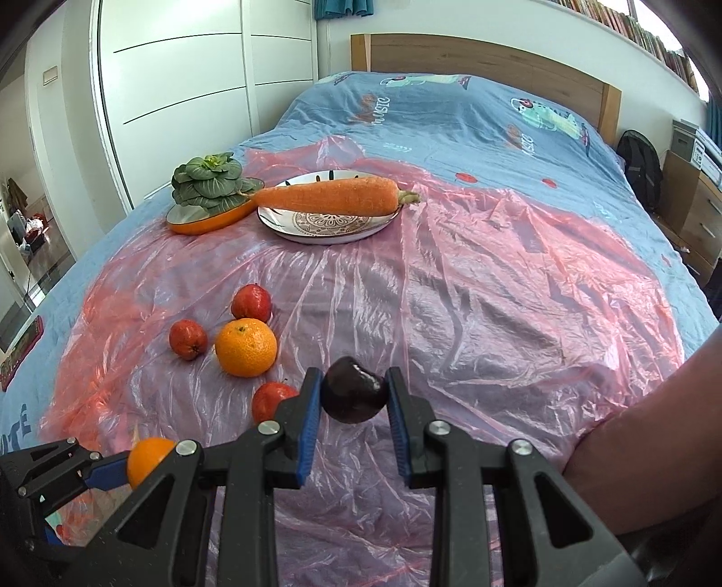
Input: how far between the surface at (550, 481) and the dark purple plum seen at (355, 395)
Output: 0.078 metres.
Input: How far away does the surface at (344, 465) sit from the point where this was shot?
Output: 0.141 metres.
Input: I want to know how far the dark purple plum seen at (355, 395) is from the camera.
Output: 0.105 metres.
Input: Is the surface at (188, 416) or the surface at (405, 124) the nearer one?
Output: The surface at (188, 416).
